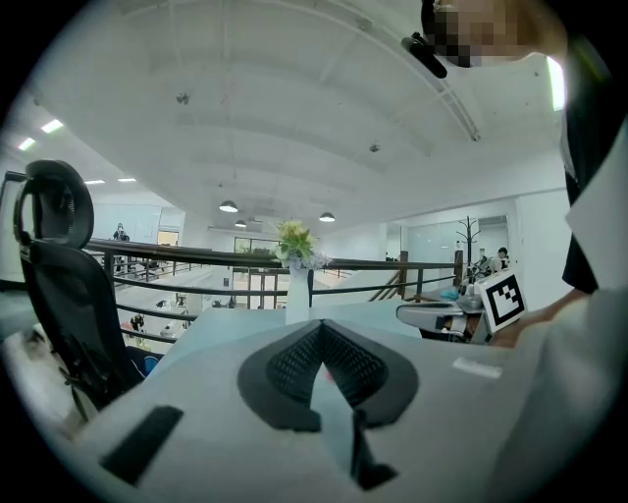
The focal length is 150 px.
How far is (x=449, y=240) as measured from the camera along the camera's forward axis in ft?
11.760

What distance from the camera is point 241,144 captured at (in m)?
2.923

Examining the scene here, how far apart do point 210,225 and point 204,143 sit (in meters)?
3.419

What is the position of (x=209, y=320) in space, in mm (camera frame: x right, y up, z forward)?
(-444, -292, 486)

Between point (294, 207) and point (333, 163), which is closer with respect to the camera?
point (333, 163)

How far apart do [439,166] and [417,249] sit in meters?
2.861

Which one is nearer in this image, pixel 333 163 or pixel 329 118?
pixel 329 118

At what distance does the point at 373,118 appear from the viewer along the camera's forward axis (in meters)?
2.164

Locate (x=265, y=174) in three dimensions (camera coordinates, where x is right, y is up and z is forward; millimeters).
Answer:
(-1621, 2258, 4074)

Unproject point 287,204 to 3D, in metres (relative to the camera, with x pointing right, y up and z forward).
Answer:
(-1.272, 1.757, 5.703)

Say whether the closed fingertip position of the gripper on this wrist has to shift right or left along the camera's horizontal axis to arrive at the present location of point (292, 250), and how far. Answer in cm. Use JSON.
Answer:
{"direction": "left", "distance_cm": 9.5}

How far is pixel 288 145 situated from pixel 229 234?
4.524m

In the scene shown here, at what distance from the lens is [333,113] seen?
2.182 meters

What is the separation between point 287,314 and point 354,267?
73.1 centimetres

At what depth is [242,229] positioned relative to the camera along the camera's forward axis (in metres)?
6.111

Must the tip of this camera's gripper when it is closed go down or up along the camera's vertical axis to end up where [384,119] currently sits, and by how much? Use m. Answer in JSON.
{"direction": "up", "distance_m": 2.501}

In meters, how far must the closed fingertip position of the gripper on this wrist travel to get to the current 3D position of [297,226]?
0.378

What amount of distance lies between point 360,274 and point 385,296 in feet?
2.809

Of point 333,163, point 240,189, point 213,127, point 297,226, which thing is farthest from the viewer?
point 240,189

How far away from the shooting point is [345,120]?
2.321 m

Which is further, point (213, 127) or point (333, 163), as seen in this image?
point (333, 163)

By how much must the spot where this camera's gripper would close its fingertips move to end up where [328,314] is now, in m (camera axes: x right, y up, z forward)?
(0.038, -0.277, 0.593)

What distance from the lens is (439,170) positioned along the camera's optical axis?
8.220 ft

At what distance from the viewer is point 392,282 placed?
131.93 inches

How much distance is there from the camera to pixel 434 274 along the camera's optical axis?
338.4cm

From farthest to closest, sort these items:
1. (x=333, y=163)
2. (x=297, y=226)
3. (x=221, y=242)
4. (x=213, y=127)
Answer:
1. (x=221, y=242)
2. (x=333, y=163)
3. (x=213, y=127)
4. (x=297, y=226)

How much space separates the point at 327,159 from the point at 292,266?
396.0 cm
